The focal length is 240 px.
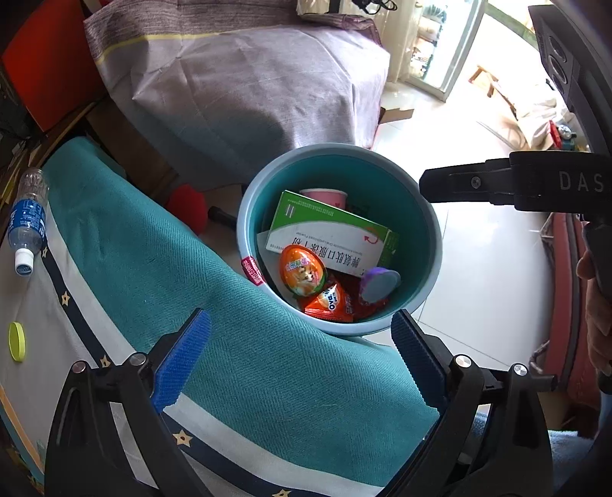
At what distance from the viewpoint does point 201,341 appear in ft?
0.323

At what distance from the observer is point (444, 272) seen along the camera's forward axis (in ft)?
2.227

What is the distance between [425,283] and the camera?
21.9 cm

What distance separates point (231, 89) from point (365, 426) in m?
0.421

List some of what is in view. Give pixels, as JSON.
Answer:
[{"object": "bottle", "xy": [29, 222]}, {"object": "bench", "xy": [96, 306]}, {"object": "yellow cap", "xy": [16, 341]}]

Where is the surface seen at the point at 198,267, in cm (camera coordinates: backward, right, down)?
(-16.7, -7.6, 1.4)

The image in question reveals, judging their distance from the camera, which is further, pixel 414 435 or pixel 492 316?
pixel 492 316

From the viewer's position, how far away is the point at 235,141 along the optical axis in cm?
31.5

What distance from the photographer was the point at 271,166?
0.879 feet

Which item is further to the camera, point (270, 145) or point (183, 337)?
point (270, 145)

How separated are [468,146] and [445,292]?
0.902m

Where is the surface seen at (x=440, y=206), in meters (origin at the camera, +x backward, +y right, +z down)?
(-0.783, 0.548, -0.164)

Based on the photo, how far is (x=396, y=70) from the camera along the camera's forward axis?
3.098ft

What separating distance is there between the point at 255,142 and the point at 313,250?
17.7 cm

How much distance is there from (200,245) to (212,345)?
0.274ft

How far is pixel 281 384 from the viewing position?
0.461 ft

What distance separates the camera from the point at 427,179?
112 mm

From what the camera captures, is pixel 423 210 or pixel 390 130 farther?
pixel 390 130
